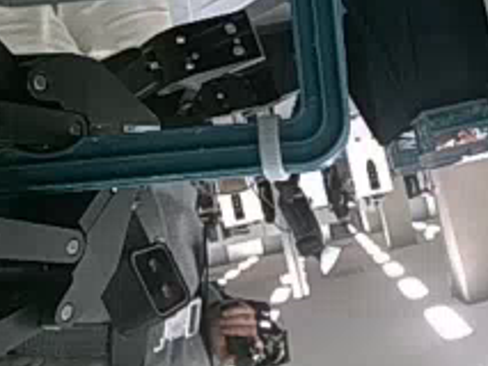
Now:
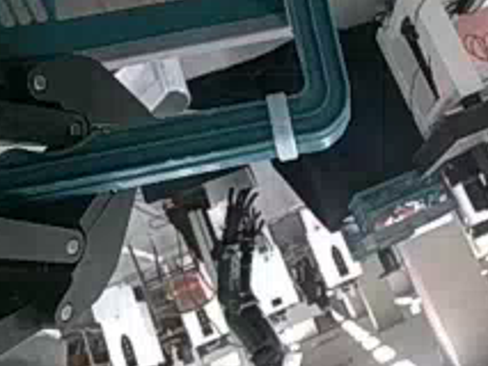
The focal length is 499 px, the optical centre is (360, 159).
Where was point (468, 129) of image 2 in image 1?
out of view
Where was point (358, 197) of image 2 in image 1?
[425, 115]
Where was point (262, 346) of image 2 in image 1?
[307, 235]
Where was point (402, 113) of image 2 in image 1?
[484, 41]
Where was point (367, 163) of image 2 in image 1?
[439, 83]
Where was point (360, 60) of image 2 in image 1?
out of view
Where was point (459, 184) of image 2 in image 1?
out of view
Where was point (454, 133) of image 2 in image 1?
out of view
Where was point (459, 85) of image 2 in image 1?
out of view
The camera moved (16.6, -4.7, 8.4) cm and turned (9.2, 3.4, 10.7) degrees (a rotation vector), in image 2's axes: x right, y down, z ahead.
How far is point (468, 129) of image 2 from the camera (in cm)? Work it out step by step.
In image 1: out of view, so can't triangulate
Estimated depth ≈ 170.9 cm
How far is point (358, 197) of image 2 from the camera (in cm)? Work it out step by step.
In image 1: (425, 115)
Lens distortion: small
With the camera's turn undone = (425, 115) rotated by (-9.2, -3.4, -10.7) degrees = (393, 186)
Parallax in x = 393 - 358 = 35 px
Pixels from centre = 393 - 360 = 33 px
Depth = (focal length × move right - pixels from centre × move ahead) / parallax = (499 × 16.6 - 33 × 8.4) / 35 = (8283.4 - 277.2) / 35 = 8006.2 / 35 = 228.7 cm
